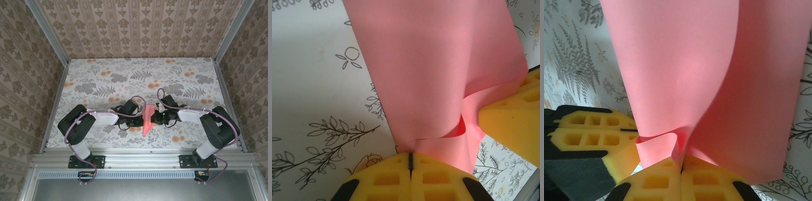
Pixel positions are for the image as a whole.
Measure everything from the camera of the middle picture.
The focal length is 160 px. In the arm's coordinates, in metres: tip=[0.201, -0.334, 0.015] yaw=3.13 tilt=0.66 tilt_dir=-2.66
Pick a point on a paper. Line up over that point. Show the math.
Paper: pixel (435, 67)
Where the gripper would land: (408, 158)
Error right in the picture ≈ 0.010 m
Error up in the picture ≈ 0.052 m
Picture right, in the arm's axes = (cos(yaw), sin(yaw)) = (cos(3.13), sin(3.13)) = (-1.000, 0.012)
Picture up, in the arm's axes = (-sin(yaw), cos(yaw)) = (-0.012, -1.000)
Move = error right · picture right + error up · picture up = 0.010 · (-1.000, 0.012) + 0.052 · (-0.012, -1.000) = (-0.011, -0.052) m
New position = tip + move = (0.201, -0.334) + (-0.011, -0.052) = (0.190, -0.386) m
Distance to move = √((-0.011)² + (-0.052)²) = 0.053 m
Lined up before moving (within 0.02 m)? 0.053 ≥ 0.02, so no
